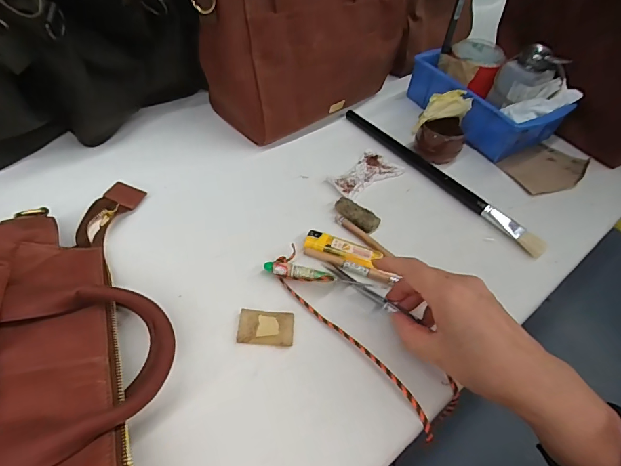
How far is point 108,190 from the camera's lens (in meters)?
0.406

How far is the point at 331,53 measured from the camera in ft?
1.605

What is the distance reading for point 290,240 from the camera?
0.402 m

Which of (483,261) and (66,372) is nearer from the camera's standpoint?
(66,372)

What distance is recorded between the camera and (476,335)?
269 mm

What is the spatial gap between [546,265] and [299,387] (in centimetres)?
28.6

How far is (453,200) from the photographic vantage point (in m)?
0.463

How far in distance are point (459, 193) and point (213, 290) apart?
303 millimetres

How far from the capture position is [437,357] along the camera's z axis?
289 millimetres

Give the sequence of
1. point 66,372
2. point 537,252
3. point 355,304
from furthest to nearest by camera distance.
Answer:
point 537,252
point 355,304
point 66,372

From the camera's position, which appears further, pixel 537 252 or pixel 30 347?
pixel 537 252

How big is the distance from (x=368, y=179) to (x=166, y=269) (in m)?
0.253

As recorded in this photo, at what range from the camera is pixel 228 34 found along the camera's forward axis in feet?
1.358

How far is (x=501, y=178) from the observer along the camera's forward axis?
0.510 meters

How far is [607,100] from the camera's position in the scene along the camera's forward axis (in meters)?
0.535

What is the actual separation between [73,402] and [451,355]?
0.255 meters

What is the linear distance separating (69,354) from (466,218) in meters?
0.404

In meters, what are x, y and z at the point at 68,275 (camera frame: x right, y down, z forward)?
(-0.196, 0.034, 0.318)

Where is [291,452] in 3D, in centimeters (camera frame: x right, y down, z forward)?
(-1.4, 16.0, 28.5)

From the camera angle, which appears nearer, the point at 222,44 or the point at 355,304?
the point at 355,304

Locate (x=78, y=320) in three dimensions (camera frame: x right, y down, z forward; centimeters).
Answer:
(-17.4, 6.5, 29.4)

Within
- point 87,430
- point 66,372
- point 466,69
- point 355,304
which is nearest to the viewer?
point 87,430

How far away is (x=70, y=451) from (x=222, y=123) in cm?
39.7
